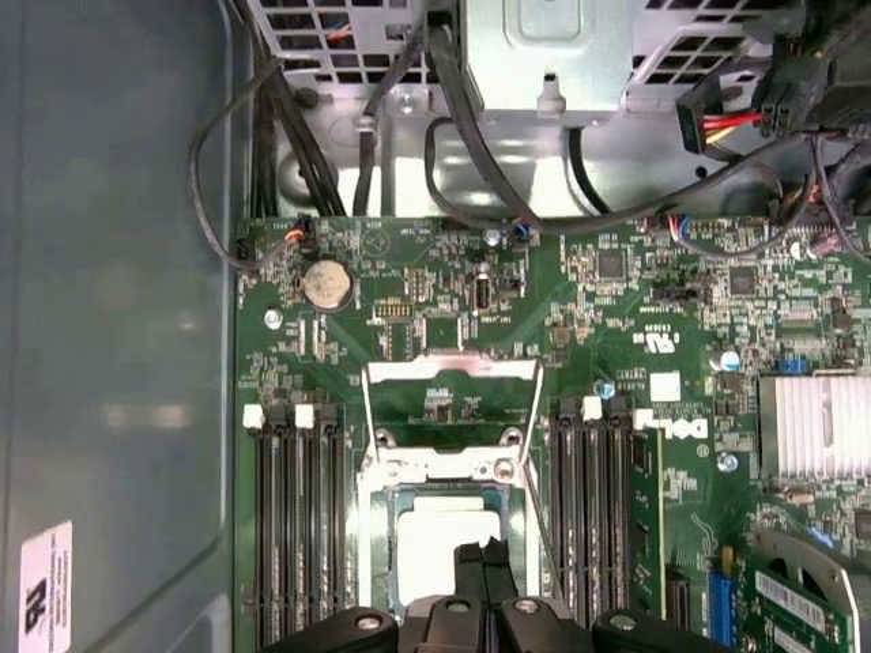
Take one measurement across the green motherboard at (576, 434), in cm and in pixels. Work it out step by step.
Actual span ≈ 22.7 cm
Opposite edges: (236, 433), (777, 436)
Apparent span = √((777 − 236)² + (436 − 433)²) = 541 px
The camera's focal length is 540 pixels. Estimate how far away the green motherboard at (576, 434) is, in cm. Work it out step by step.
Distance from the camera = focal length × actual span / apparent span = 540 × 22.7 / 541 = 22.7 cm
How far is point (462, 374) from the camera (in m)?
0.231
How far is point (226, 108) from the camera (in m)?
0.208
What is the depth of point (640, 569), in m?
0.215
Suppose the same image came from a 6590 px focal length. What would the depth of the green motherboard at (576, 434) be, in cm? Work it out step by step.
Distance from the camera = focal length × actual span / apparent span = 6590 × 22.7 / 541 = 276.5 cm
